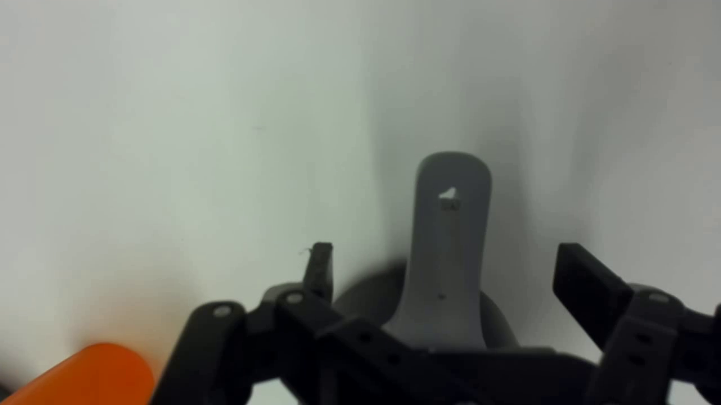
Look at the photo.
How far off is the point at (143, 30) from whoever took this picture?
It's about 18.4 cm away.
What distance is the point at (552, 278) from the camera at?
That's 22.7 cm.
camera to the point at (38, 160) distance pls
Maybe 20.7 cm.
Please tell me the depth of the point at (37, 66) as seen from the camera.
Close to 19.0 cm.
